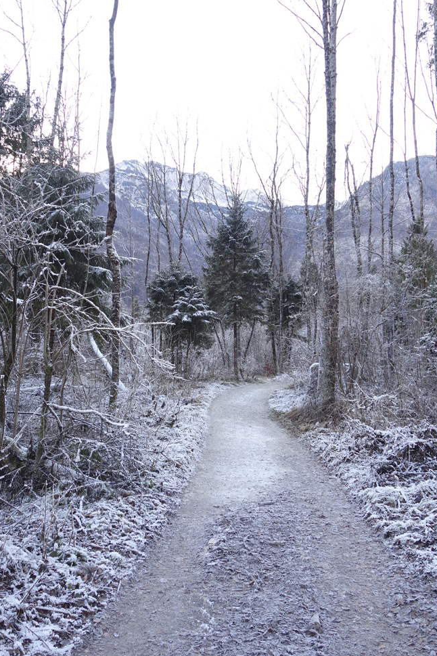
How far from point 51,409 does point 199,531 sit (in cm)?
216

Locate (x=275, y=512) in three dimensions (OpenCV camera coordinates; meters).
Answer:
(0.65, 2.06, 4.69)

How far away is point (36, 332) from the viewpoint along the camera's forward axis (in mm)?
5979

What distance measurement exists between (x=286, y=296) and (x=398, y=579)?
77.4 ft

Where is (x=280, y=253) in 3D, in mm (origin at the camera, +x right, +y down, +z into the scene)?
(3803, -4583, 24557)

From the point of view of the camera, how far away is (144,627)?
3017mm

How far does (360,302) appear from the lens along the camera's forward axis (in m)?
12.5

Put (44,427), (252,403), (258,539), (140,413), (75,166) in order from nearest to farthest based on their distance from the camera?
(258,539)
(44,427)
(140,413)
(75,166)
(252,403)

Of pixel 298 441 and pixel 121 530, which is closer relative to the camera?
pixel 121 530

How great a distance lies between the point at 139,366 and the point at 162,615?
8.74 feet

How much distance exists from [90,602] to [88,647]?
429 mm

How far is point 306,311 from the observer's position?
18.8 meters

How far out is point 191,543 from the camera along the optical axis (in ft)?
13.7

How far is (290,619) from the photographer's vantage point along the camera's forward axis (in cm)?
290

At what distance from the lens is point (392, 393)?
707 cm

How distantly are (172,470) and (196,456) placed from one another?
113 centimetres

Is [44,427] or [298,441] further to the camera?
[298,441]

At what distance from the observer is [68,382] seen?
6974 millimetres

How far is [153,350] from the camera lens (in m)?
5.70

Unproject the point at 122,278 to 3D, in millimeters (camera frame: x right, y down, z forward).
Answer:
(-2350, -1236, 10103)

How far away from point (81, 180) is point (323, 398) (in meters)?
7.55

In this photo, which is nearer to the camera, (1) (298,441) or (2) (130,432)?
(2) (130,432)

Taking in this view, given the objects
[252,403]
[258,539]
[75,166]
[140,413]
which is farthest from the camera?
[252,403]
